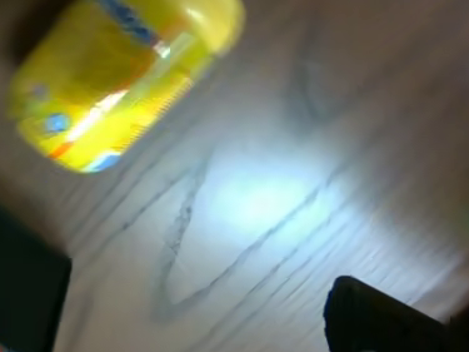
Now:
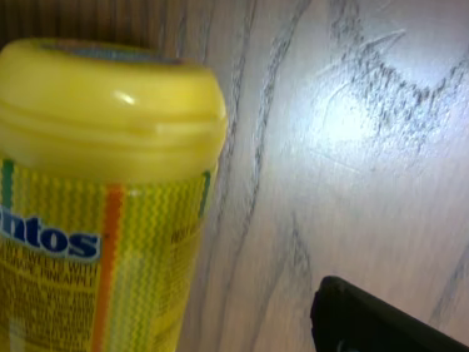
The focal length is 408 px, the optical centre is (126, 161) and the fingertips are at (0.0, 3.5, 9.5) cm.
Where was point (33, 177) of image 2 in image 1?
out of view
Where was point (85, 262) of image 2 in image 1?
[139, 45]
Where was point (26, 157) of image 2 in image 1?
out of view
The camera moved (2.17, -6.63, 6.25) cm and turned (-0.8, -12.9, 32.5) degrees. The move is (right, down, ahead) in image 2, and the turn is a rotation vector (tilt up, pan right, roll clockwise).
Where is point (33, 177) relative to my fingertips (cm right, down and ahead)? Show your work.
Same point in image 1: out of view, so can't triangulate
Depth by eye ≈ 7.8 cm
Right of the camera = (x - centre x) * depth / focal length = (33 - 126) * 7.8 / 408 = -1.8 cm
Down from the camera = (y - centre y) * depth / focal length = (177 - 161) * 7.8 / 408 = 0.3 cm
Offset = (right, down, depth) - fingertips = (-1.8, 0.3, 7.8) - (0.0, 3.5, 9.5) = (-1.8, -3.2, -1.7) cm
Would closing now pinch that exact spot? no
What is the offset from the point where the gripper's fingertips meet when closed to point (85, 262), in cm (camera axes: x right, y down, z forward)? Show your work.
Same point in image 1: (139, 45)
Lens distortion: small
Without the rotation = (139, 45) rotated by (0.8, 12.9, -32.5) degrees = (160, 23)
Parallax in y = 23 - 262 = -239 px
Pixels from centre = 23 - 161 = -138 px
Depth = (focal length * move down - pixels from centre * move ahead) / parallax = (408 * (-6.63) - (-138) * 6.25) / (-239) = (-2705.04 - (-862.5)) / (-239) = -1842.54 / (-239) = 7.7 cm
Right of the camera = (x - centre x) * depth / focal length = (85 - 126) * 7.7 / 408 = -0.8 cm
Down from the camera = (y - centre y) * depth / focal length = (262 - 161) * 7.7 / 408 = 1.9 cm
Offset = (right, down, depth) - fingertips = (-0.8, 1.9, 7.7) - (0.0, 3.5, 9.5) = (-0.8, -1.6, -1.8) cm
Would closing now pinch that exact spot? no
